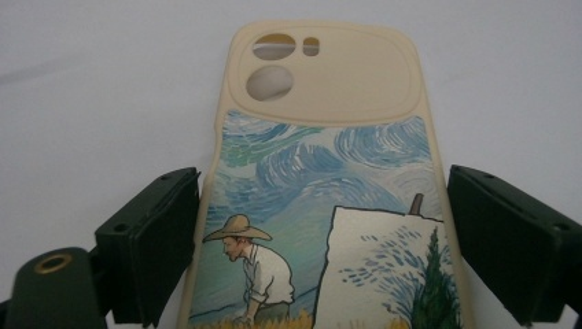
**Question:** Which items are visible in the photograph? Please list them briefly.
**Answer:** A phone case and two black gripper jaws.

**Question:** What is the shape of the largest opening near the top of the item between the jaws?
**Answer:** The largest opening is roughly round.

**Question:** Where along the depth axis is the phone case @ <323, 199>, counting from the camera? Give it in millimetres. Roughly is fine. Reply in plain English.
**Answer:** From the lens, the phone case @ <323, 199> is about 82 mm away.

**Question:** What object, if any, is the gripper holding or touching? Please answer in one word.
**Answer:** Case

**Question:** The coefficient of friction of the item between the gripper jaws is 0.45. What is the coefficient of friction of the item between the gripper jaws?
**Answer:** 0.45

